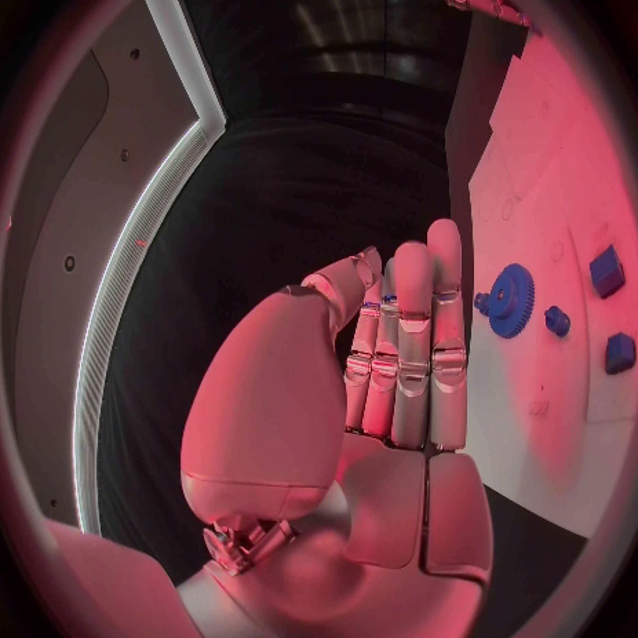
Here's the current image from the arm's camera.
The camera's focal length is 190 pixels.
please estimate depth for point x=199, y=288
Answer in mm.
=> 778
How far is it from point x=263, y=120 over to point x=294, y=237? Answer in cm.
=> 105.7
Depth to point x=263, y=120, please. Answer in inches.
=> 44.0
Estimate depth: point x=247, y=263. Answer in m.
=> 0.776
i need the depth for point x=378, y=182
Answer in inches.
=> 32.0
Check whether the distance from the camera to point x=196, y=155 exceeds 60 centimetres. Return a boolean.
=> true
